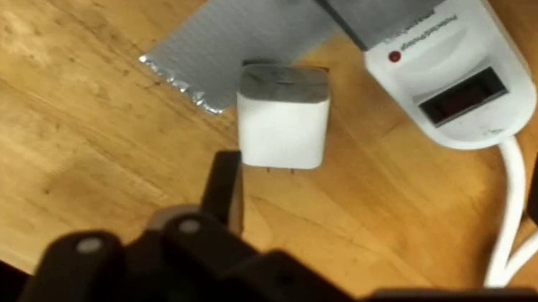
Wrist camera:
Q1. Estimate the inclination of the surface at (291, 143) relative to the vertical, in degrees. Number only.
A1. 89

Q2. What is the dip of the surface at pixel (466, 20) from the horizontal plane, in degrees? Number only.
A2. 7

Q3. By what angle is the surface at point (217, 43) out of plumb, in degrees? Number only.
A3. 88

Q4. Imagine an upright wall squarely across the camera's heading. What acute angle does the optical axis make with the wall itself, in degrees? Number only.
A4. 44

